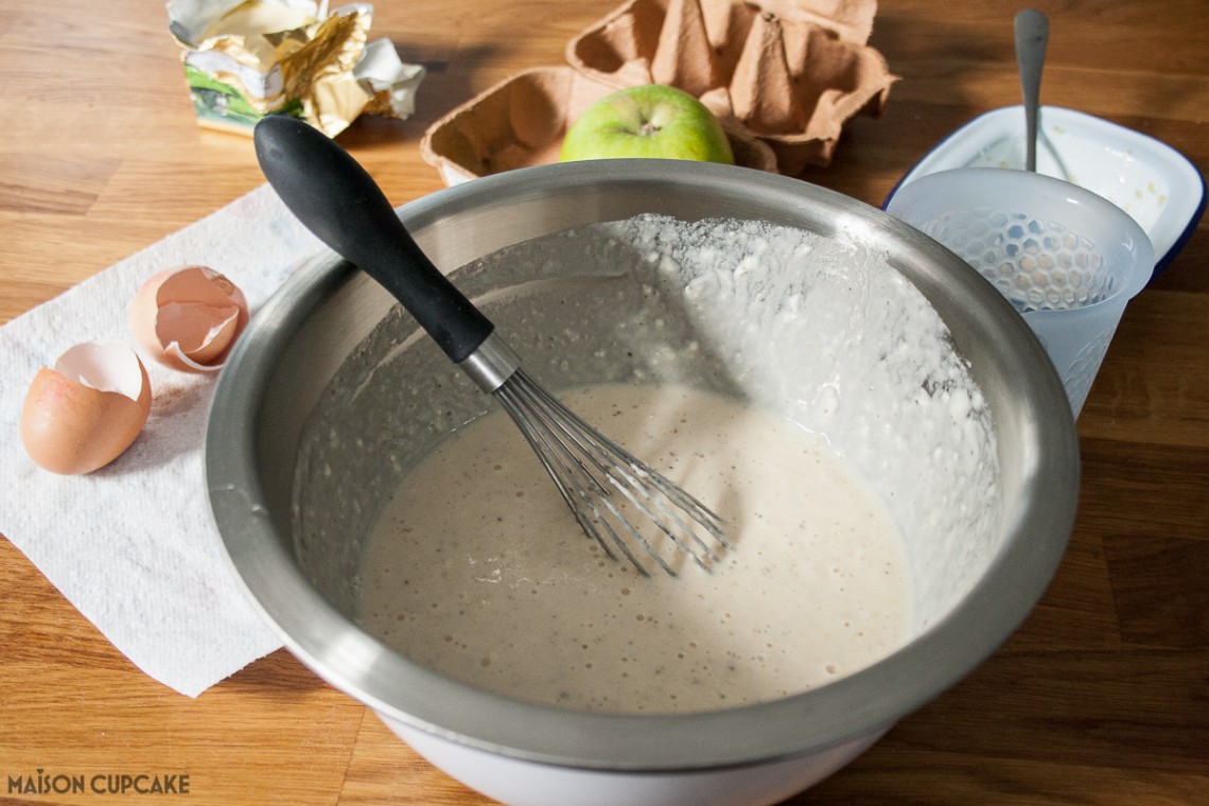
Prompt: What's the camera-distance offset of the green apple @ (647, 128) beyond the whisk @ (486, 354)? Use a full sentence.
Response: Subtracting the depth of the whisk @ (486, 354) from that of the green apple @ (647, 128) gives 148 mm.

Prompt: What's the camera-distance offset of the brown egg carton @ (533, 127) beyond the brown eggshell @ (85, 408)? Use a full sentence.
Response: Subtracting the depth of the brown eggshell @ (85, 408) from that of the brown egg carton @ (533, 127) gives 159 mm.

Prompt: What's the camera-distance offset of the surface at (76, 105) beyond the surface at (749, 287)? Use a full sentence.
Response: Subtracting the depth of the surface at (749, 287) from that of the surface at (76, 105) gives 178 mm.

Prompt: What's the camera-distance offset of the surface at (785, 267) beyond the surface at (1040, 493)? Use a full sentence.
Response: Subtracting the depth of the surface at (1040, 493) from that of the surface at (785, 267) gives 115 mm.

Prompt: The metal spoon @ (1031, 71) — depth? Use a full sentence.
Response: From the lens, the metal spoon @ (1031, 71) is about 687 mm away.

